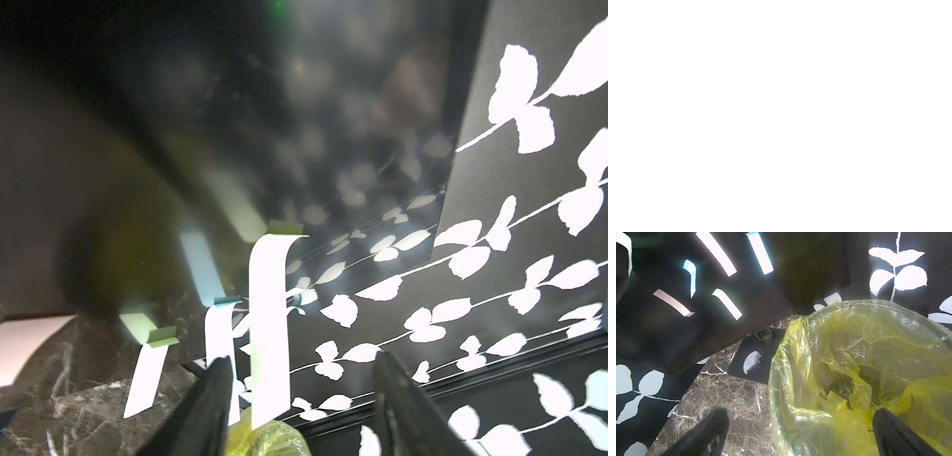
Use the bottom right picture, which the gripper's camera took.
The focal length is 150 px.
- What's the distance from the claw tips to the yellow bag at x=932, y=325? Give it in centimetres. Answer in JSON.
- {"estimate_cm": 20.8}
